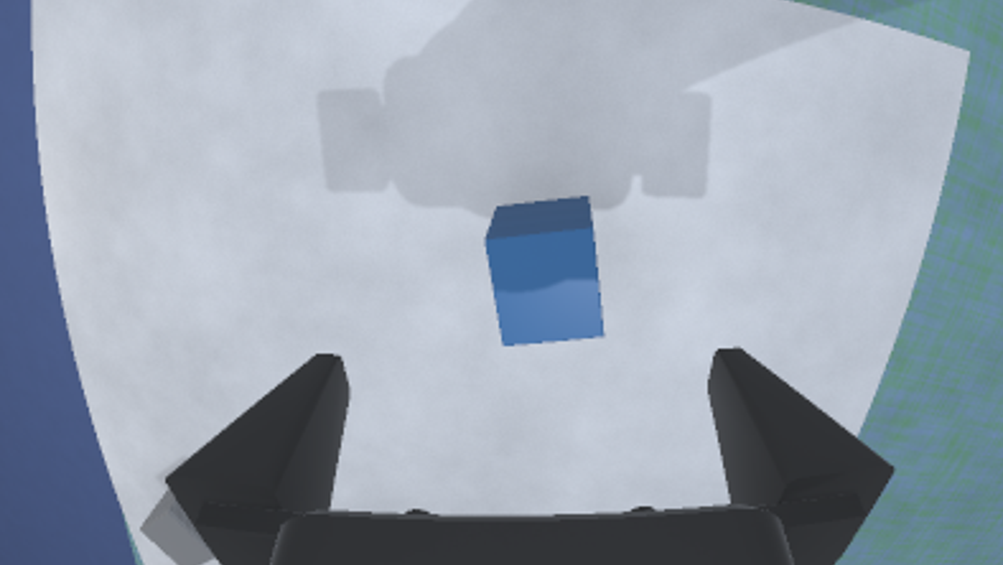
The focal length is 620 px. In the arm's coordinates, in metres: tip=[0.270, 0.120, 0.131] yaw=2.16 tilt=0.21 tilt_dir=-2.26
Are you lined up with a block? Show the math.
Block: pixel (546, 271)
Spot straight below the gripper: (538, 276)
Gap right in the picture ≈ 0.002 m
Gap up in the picture ≈ 0.002 m
Picture right, in the arm's axes = (cos(yaw), sin(yaw)) = (cos(2.16), sin(2.16)) = (-0.556, 0.831)
Picture up, in the arm's axes = (-sin(yaw), cos(yaw)) = (-0.831, -0.556)
Move = gap right × picture right + gap up × picture up = 0.002 × (-0.556, 0.831) + 0.002 × (-0.831, -0.556) = (-0.003, 0.001) m
Goal = tip + move = (0.270, 0.120) + (-0.003, 0.001) = (0.267, 0.121) m
Length of the move = √((-0.003)² + 0.001²) = 0.003 m
Lined up (within 0.02 m)? 0.003 < 0.02, so yes
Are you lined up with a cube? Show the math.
Cube: pixel (176, 533)
Spot straight below the gripper: (538, 276)
Gap right in the picture ≈ -0.184 m
Gap up in the picture ≈ -0.143 m
Picture right, in the arm's axes = (cos(yaw), sin(yaw)) = (cos(2.16), sin(2.16)) = (-0.556, 0.831)
Picture up, in the arm's axes = (-sin(yaw), cos(yaw)) = (-0.831, -0.556)
Move = gap right × picture right + gap up × picture up = -0.184 × (-0.556, 0.831) + (-0.143) × (-0.831, -0.556) = (0.221, -0.073) m
Goal = tip + move = (0.270, 0.120) + (0.221, -0.073) = (0.491, 0.047) m
Length of the move = √(0.221² + (-0.073)²) = 0.233 m
Lined up (within 0.02 m)? 0.233 ≥ 0.02, so no
